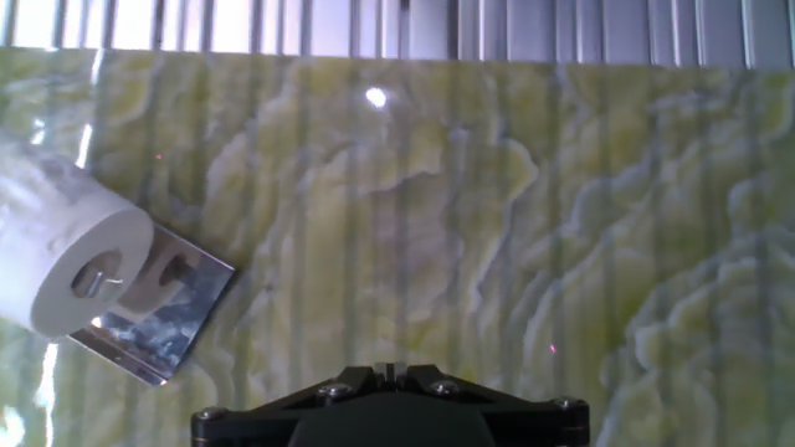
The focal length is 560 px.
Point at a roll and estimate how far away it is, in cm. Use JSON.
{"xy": [76, 231], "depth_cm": 31.9}
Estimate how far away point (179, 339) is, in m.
0.415
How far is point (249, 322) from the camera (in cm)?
42.2
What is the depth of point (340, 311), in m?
0.424
